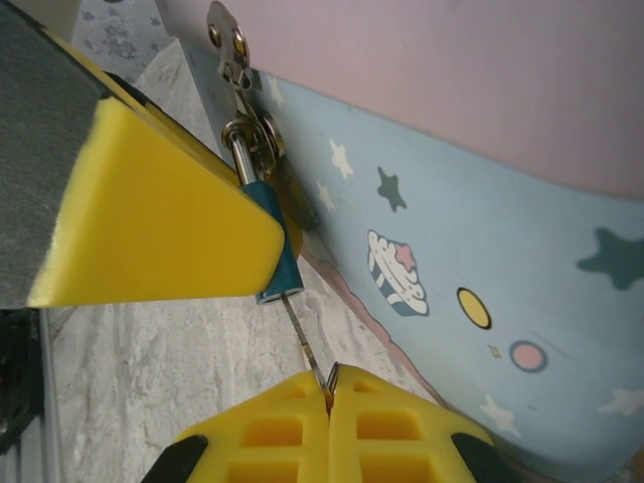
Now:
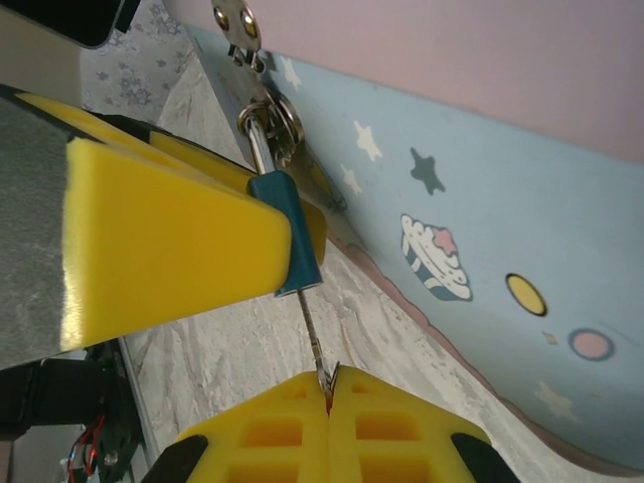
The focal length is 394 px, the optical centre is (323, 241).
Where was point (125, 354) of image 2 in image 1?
[43, 315]
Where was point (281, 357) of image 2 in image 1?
[225, 347]
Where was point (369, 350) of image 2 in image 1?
[325, 355]
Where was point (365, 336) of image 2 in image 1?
[323, 340]
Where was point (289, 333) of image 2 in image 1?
[239, 323]
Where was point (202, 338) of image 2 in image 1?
[139, 312]
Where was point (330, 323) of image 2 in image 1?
[287, 320]
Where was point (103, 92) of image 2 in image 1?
[83, 32]
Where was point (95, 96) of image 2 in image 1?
[73, 34]
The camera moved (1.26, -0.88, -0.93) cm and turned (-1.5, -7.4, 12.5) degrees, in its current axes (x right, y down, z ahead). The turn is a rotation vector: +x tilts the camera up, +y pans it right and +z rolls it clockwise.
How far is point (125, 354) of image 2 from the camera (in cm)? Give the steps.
Same point in image 1: (43, 315)
Lens distortion: small
Without the rotation = (43, 315) rotated by (1.5, 7.4, -12.5) degrees = (134, 348)
Shift in x = 134 − 125 = 9 px, too small to triangulate
Depth ≈ 42.1 cm
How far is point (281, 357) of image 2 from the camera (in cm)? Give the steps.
Same point in image 1: (225, 347)
Lens distortion: small
Without the rotation = (225, 347) rotated by (1.5, 7.4, -12.5) degrees = (301, 347)
Shift in x = 301 − 281 = 20 px
Pixels from centre = 301 − 323 = -22 px
Depth = (focal length × move right − pixels from centre × move ahead) / shift = (394 × 1.26 − (-22) × (-0.93)) / 20 = (496.44 − 20.46) / 20 = 475.98 / 20 = 23.8 cm
